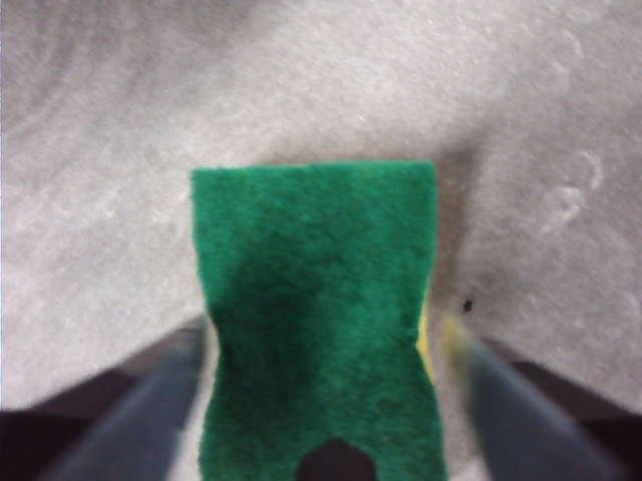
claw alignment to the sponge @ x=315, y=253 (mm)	left 3, then up 27
